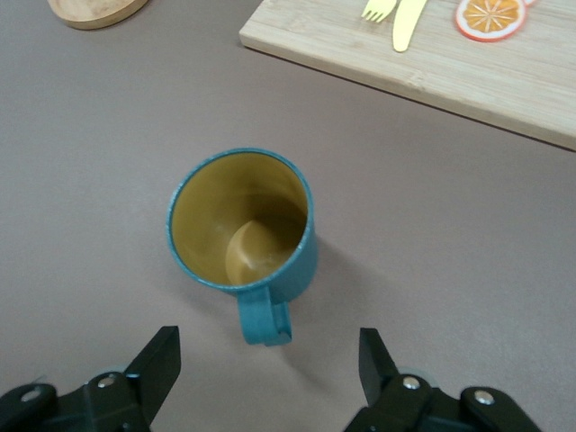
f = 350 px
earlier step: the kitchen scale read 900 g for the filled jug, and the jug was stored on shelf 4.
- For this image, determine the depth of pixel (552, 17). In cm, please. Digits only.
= 31.1
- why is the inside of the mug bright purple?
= it's not purple, the inside of the mug is yellowish.
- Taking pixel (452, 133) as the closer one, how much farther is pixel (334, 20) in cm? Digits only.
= 4.8
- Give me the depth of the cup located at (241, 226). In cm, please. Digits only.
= 28.3
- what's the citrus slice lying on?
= the light wooden board
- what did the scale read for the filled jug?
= the scale read 900 g.
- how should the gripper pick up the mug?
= gently, by its handle or rim
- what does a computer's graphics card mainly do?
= it works out and draws the images shown on the screen.
